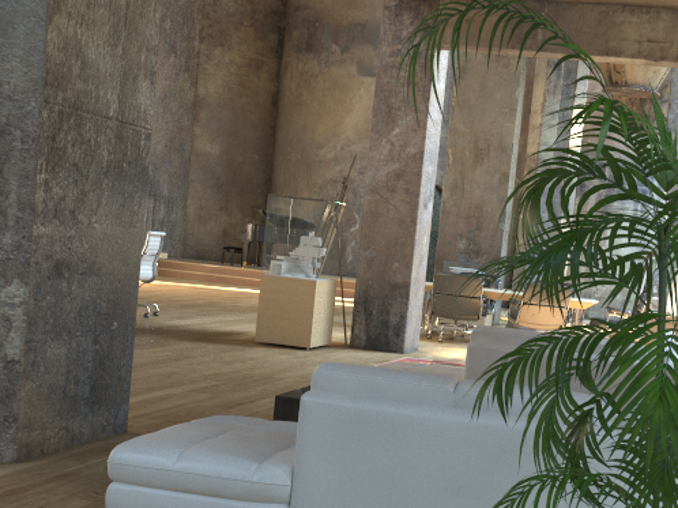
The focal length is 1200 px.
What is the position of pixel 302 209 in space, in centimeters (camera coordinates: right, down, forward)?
(-120, -151, 4164)

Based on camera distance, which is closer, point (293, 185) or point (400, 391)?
point (400, 391)

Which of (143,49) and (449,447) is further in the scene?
(143,49)

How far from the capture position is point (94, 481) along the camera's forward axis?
5323mm

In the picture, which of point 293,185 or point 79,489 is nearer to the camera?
point 79,489

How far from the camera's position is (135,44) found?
6.34m

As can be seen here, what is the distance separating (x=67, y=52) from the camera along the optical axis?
5.71 meters

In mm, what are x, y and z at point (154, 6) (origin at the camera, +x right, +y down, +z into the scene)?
(-948, -1281, 6507)

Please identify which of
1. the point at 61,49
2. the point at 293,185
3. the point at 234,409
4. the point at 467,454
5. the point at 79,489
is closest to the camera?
the point at 467,454

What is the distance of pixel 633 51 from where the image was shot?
12.3m

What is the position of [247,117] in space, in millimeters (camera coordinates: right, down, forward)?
(-2118, -3165, 28875)

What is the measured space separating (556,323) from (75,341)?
967 centimetres

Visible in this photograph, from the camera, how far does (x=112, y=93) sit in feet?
20.2

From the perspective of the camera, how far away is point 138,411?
24.1 ft

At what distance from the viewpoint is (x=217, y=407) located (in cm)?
781

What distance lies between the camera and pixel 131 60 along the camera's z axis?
6.31 metres

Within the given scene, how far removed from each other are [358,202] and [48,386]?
21.4 metres

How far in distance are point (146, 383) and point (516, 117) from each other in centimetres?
1220

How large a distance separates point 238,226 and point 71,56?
23.2 meters

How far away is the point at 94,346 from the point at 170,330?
6.96m

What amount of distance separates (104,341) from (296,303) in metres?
6.09

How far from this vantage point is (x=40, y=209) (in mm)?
5590

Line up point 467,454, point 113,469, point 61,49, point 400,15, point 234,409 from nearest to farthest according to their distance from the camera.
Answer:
point 467,454, point 113,469, point 61,49, point 234,409, point 400,15
